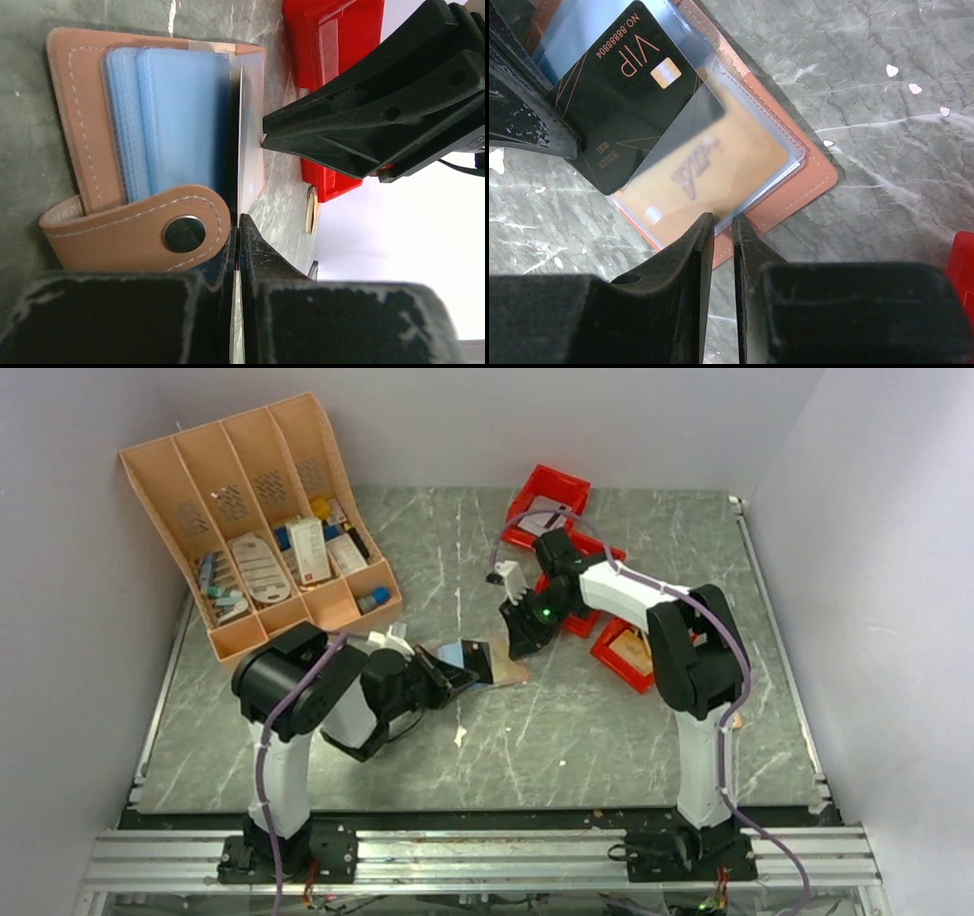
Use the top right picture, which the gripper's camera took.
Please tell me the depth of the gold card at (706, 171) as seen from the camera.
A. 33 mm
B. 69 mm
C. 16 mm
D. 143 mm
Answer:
D
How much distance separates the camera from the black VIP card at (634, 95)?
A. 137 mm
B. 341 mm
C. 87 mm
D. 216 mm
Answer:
A
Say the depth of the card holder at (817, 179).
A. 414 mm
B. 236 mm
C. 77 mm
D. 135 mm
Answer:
D
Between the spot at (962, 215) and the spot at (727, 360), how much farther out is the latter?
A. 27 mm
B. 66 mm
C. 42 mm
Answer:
B
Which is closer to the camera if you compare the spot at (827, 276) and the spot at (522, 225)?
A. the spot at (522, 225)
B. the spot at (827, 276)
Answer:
B
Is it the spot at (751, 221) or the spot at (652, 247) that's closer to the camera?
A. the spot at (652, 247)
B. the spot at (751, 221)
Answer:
B
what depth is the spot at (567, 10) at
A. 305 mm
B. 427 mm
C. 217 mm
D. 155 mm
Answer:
D
